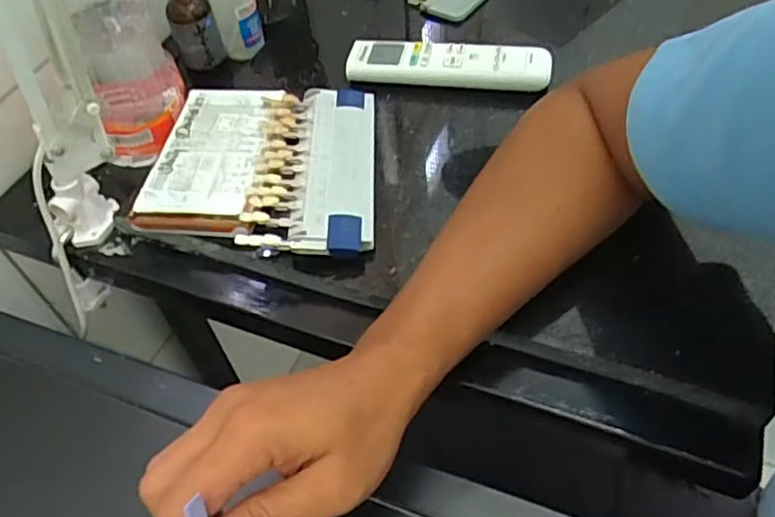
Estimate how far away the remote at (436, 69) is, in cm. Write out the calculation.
Opposite edges: (346, 62), (552, 70)
Physical span ≈ 18.4 cm
Span in pixels = √((552 - 346)² + (70 - 62)²) = 206 px
Focal length ≈ 640 px
Depth = focal length · physical span / span in pixels = 640 · 18.4 / 206 = 57.2 cm
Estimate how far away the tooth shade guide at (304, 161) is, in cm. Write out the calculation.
Opposite edges: (309, 90), (309, 255)
Physical span ≈ 12.8 cm
Span in pixels = 255 - 90 = 165 px
Depth = focal length · physical span / span in pixels = 640 · 12.8 / 165 = 49.6 cm
